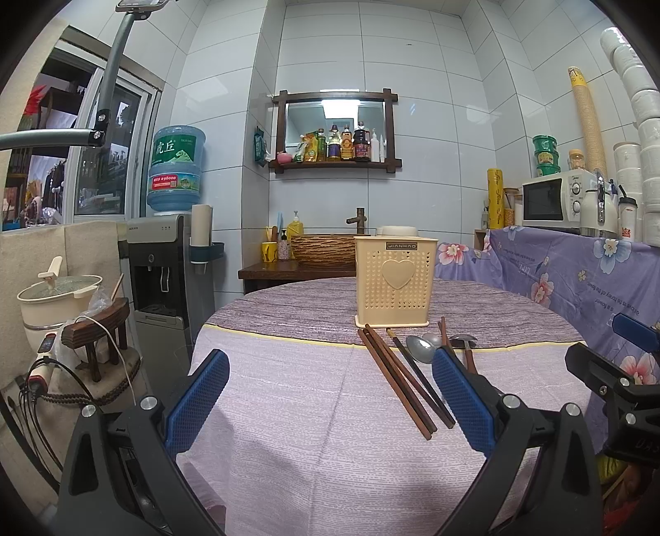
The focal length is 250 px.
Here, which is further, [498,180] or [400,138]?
[400,138]

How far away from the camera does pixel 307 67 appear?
1.269m

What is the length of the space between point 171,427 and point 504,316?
0.561m

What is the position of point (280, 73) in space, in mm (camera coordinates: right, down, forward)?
(-342, -1387, 1289)

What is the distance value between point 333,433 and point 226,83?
4.872 feet

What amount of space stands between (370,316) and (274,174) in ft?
4.190

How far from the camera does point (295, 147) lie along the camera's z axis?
1.396 meters

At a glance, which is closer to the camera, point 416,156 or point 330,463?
point 330,463

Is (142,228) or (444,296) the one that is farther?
(142,228)

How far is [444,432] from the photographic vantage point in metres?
0.176

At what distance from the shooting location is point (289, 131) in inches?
54.41

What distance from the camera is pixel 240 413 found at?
0.206 meters

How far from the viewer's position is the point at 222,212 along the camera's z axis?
1080 mm

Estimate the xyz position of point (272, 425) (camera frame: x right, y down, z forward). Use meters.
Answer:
(-0.052, 0.133, 0.195)

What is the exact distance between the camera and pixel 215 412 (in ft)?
0.671

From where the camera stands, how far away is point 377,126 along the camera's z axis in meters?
1.333

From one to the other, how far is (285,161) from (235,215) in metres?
0.481
